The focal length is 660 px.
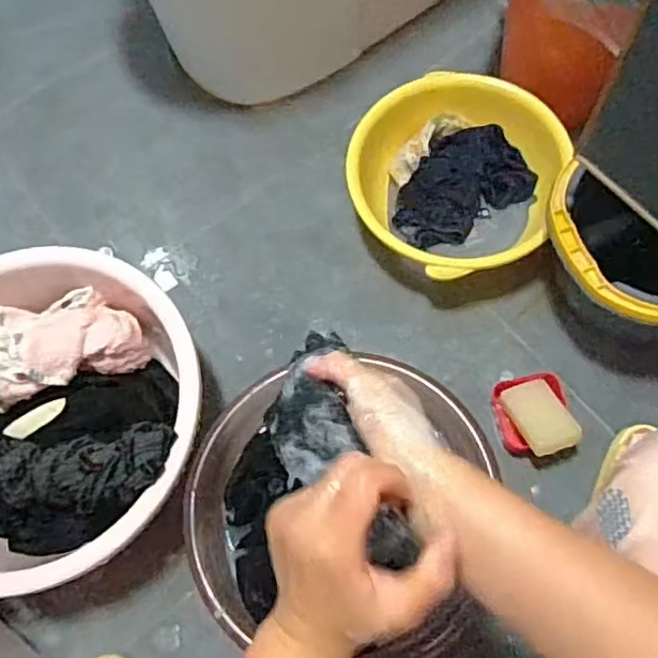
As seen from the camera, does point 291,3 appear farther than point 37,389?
Yes

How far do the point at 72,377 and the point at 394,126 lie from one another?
523 millimetres

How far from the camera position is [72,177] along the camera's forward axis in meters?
1.085

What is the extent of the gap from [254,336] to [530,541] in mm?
595

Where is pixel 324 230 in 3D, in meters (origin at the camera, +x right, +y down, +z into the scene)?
(-0.005, -0.145, 0.972)

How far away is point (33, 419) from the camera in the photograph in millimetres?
809

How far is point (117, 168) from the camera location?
1.081m

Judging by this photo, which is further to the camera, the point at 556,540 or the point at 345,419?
the point at 345,419

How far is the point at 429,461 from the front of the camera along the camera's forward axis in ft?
1.229

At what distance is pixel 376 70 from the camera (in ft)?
3.441

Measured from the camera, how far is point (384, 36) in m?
1.052

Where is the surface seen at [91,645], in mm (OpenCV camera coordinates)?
(-276, 370, 787)

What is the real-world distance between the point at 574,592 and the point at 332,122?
0.850 meters

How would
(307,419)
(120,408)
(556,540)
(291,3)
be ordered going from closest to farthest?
(556,540)
(307,419)
(120,408)
(291,3)

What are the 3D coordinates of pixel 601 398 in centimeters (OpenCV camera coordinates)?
(36.1, 9.2, 85.8)

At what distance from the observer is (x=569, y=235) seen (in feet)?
2.397

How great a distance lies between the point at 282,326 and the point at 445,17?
0.565 metres

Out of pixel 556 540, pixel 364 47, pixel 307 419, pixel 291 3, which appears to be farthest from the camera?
pixel 364 47

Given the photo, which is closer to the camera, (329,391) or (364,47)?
(329,391)

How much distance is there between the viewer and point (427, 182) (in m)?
0.942

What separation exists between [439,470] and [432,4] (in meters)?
0.903

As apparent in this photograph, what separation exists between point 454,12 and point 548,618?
95.6cm

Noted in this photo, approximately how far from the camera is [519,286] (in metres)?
0.895
